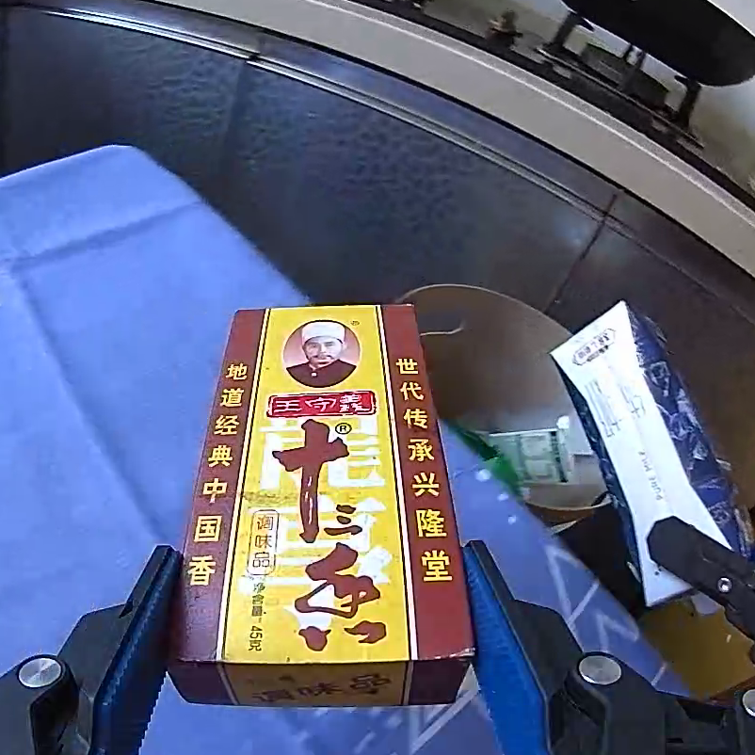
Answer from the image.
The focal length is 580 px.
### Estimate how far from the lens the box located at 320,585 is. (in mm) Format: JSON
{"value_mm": 102}

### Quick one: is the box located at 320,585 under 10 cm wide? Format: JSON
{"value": true}

